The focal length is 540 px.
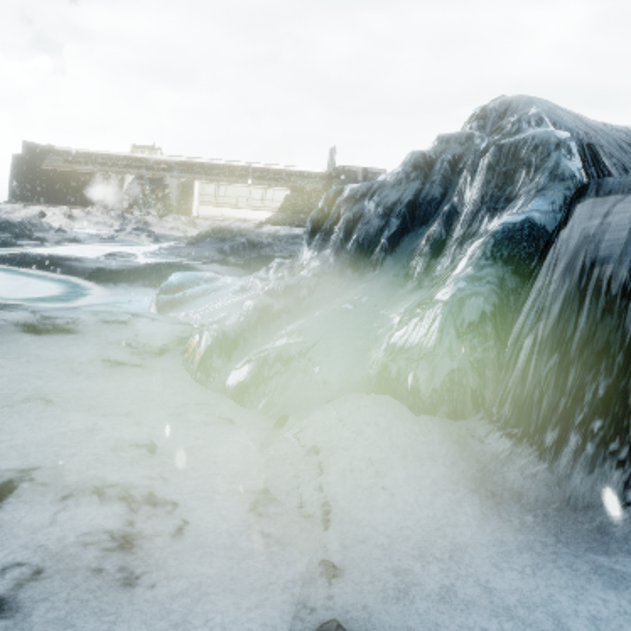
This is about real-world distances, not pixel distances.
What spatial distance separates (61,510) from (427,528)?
9.39 ft

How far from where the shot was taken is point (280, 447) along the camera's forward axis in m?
5.94

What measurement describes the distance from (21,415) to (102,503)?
2.31 meters

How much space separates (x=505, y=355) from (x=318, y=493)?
2343mm

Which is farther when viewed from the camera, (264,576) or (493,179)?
(493,179)

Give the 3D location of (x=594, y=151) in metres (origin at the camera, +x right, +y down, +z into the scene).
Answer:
(4.10, -2.50, 8.35)

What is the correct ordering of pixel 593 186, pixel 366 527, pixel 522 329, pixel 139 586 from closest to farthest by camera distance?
pixel 139 586
pixel 366 527
pixel 593 186
pixel 522 329

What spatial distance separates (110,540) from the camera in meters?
4.06

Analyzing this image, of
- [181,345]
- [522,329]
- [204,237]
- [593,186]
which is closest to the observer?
[593,186]

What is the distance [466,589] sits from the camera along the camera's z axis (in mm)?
3850

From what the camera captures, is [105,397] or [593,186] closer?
[593,186]

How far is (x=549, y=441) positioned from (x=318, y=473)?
2003 mm

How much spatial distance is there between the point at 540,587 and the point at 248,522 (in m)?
2.12

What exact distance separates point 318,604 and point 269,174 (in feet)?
132

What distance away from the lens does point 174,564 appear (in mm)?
4009

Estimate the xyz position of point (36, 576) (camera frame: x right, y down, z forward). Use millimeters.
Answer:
(-1828, 1669, 3559)

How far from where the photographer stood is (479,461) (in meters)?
5.28

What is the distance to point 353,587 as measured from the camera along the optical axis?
3.99 meters

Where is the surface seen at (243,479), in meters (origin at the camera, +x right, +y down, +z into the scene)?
(-0.73, 1.54, 5.38)

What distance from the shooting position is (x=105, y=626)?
133 inches

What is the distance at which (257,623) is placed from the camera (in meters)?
3.68

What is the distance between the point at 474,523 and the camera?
4615 millimetres
